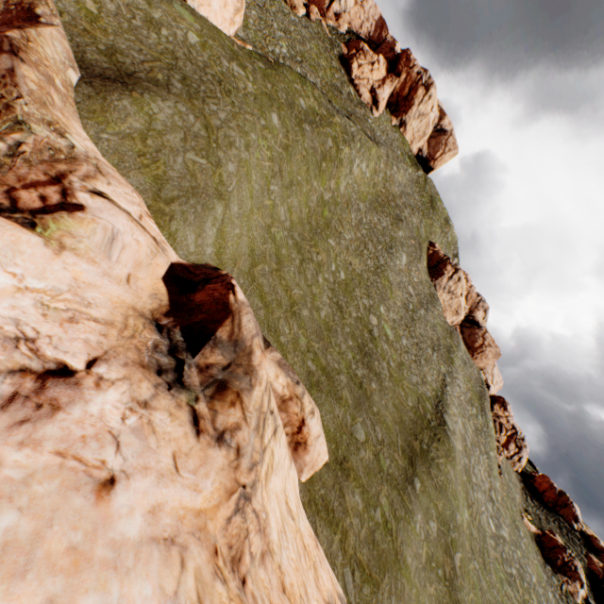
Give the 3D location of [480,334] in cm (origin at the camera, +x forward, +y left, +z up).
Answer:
(5622, -3329, -606)

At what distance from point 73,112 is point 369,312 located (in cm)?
2640

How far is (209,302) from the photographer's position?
12414 millimetres

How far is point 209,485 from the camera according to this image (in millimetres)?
8383

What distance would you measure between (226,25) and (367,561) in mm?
39458

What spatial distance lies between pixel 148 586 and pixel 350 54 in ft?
250

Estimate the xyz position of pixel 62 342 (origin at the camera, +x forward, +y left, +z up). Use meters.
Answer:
(7.38, 5.85, -0.98)

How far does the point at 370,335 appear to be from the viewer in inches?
1143

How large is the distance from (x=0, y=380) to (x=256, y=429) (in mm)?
7021

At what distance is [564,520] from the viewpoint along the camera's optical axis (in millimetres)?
48406

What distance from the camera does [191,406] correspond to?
9508 mm

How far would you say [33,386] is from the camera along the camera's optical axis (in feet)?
21.3

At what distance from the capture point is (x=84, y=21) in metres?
14.1

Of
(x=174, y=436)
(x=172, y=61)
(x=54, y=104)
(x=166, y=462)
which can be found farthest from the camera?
(x=172, y=61)

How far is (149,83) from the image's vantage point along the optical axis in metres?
14.9

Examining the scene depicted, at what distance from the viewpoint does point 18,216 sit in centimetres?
830

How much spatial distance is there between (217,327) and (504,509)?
46.0 m

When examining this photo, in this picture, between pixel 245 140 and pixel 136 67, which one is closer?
pixel 136 67

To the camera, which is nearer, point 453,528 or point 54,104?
point 54,104

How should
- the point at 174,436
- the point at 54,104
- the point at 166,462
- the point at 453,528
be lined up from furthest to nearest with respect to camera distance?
the point at 453,528
the point at 54,104
the point at 174,436
the point at 166,462

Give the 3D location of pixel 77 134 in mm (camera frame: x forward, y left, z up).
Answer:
(11109, 8245, 6162)

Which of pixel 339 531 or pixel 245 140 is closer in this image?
pixel 339 531

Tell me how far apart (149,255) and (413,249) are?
4668 cm
